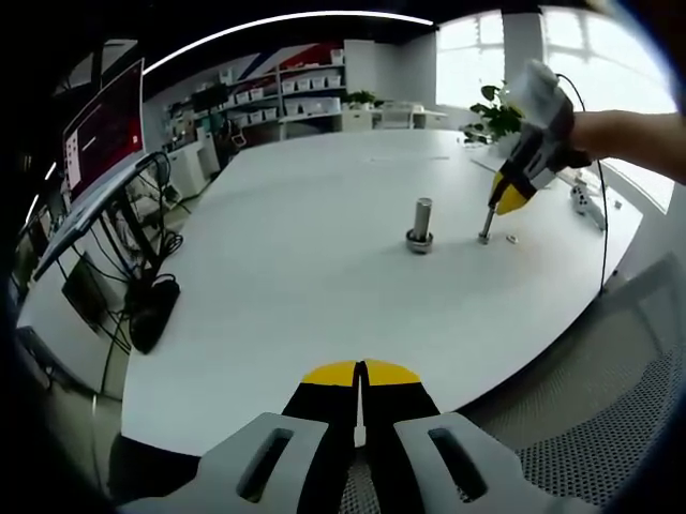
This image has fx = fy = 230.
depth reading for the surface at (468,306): 21.3 cm
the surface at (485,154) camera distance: 71.5 cm
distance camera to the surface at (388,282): 24.8 cm
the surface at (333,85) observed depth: 376.4 cm
